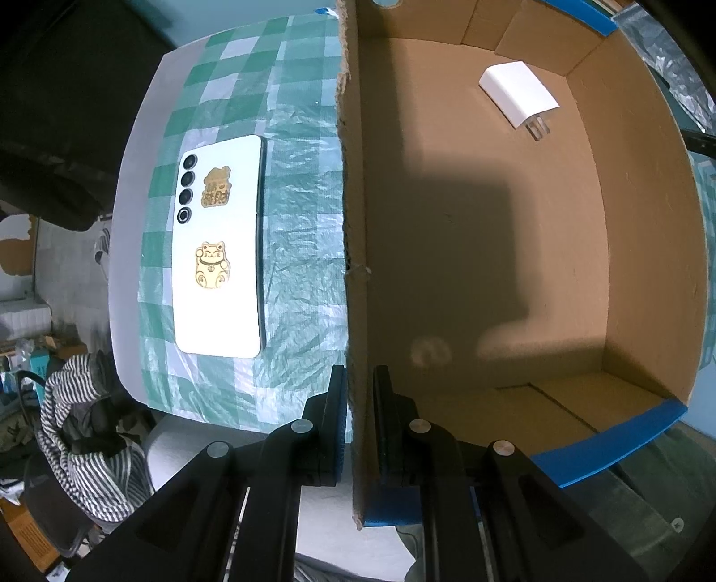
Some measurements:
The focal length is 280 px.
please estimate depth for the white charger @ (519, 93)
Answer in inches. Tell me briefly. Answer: Along the camera's viewing axis, the white charger @ (519, 93) is 5.1 in out.
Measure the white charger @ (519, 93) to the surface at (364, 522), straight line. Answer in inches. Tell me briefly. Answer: As the crow flies, the white charger @ (519, 93) to the surface at (364, 522) is 10.3 in.
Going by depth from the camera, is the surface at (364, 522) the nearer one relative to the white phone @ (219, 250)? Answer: yes
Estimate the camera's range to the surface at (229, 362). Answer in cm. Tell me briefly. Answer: Along the camera's viewing axis, the surface at (229, 362) is 18.1 cm out.
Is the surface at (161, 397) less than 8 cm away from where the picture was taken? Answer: no
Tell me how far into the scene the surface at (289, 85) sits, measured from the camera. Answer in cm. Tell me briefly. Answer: The surface at (289, 85) has a depth from the camera of 16.3 cm.
